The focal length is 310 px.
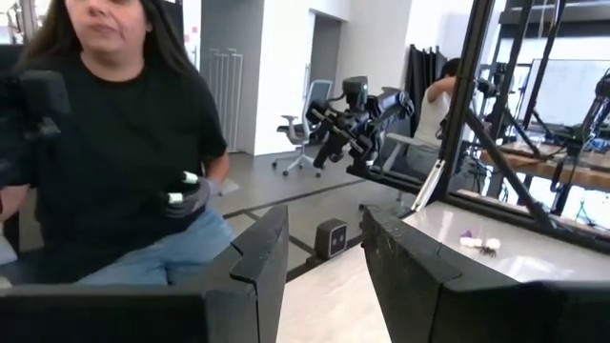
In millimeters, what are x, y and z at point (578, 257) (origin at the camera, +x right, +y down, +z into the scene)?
(500, 158, 560)

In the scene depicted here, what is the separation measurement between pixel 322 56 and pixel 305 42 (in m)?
0.41

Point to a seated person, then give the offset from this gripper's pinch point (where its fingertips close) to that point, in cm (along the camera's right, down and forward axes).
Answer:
(125, 143), offset (-37.5, -7.5, 52.1)

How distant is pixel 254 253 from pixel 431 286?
38 mm

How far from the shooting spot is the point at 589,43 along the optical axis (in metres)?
3.46

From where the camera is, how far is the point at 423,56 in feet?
15.57

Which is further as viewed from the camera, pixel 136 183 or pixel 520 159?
pixel 520 159

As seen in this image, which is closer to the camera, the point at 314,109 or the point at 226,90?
the point at 314,109

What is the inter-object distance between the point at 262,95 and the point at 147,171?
4.08 meters

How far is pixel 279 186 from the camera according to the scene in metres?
3.65

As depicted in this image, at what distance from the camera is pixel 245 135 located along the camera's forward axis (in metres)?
4.80

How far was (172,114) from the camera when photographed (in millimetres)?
685

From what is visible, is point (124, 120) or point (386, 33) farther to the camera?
point (386, 33)

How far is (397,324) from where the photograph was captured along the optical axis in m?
0.08

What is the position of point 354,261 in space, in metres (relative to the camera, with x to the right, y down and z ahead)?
(0.074, 0.134, 0.458)

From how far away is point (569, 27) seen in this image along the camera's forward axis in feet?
11.57

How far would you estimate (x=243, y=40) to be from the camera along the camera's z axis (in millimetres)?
4470

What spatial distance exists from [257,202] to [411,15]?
146.18 inches
